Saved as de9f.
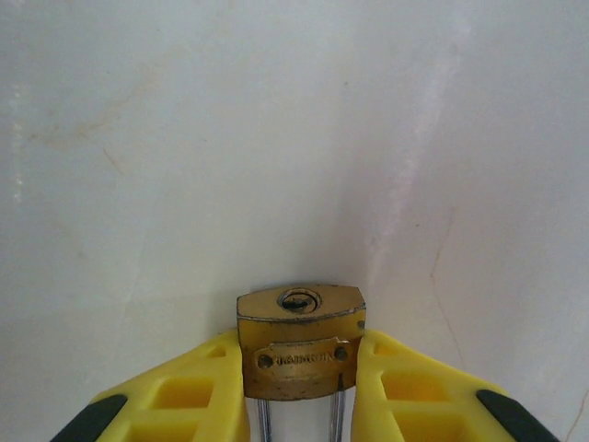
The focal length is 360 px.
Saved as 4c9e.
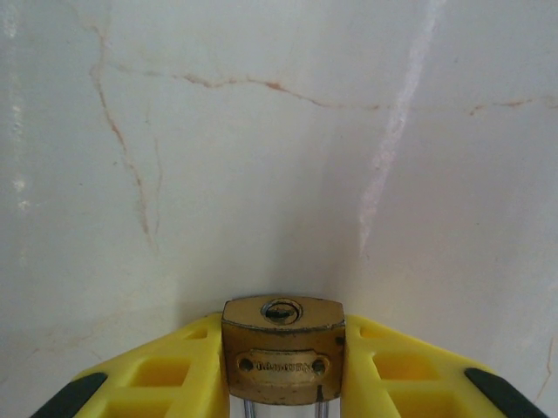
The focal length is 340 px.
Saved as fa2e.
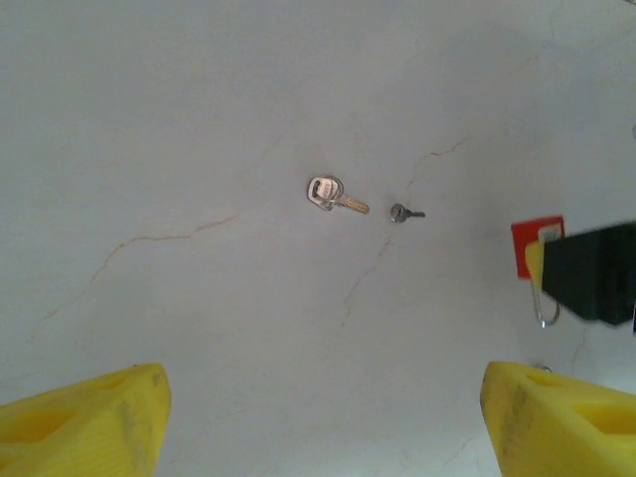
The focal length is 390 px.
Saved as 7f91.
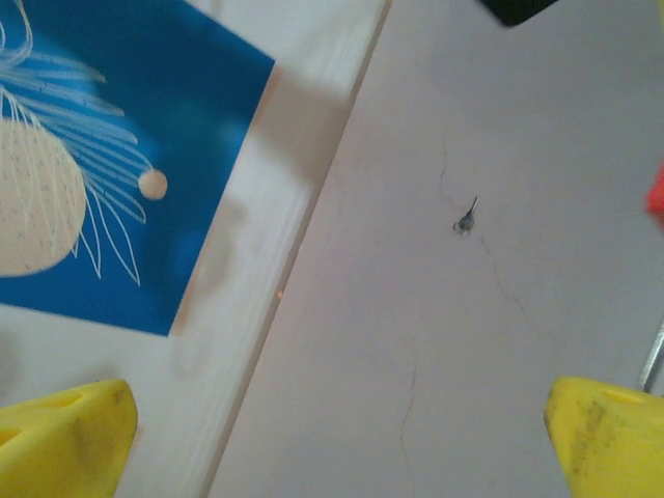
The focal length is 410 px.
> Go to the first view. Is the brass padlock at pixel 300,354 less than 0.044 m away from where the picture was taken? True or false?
false
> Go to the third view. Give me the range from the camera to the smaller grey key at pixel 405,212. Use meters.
The smaller grey key at pixel 405,212 sits about 0.318 m away.
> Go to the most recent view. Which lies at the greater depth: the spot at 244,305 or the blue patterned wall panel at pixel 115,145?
Farther: the spot at 244,305
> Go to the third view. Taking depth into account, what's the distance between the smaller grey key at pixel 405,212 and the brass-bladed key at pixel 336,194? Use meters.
About 0.064 m apart.
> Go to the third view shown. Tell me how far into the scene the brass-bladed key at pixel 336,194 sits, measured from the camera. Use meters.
That's 0.292 m.
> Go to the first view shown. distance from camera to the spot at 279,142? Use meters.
Around 0.080 m.
